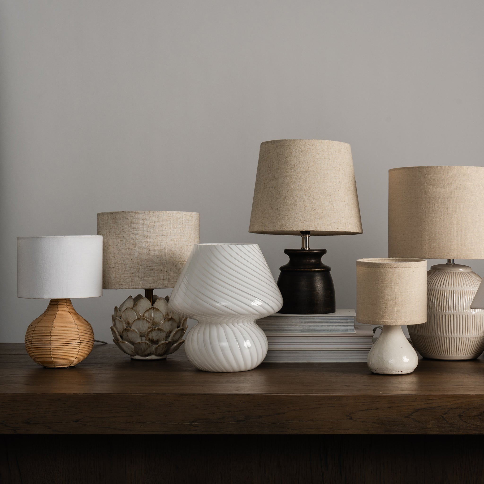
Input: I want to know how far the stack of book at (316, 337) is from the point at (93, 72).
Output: 103 centimetres
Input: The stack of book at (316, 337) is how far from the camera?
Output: 170 centimetres
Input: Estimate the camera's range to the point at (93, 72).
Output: 211 centimetres
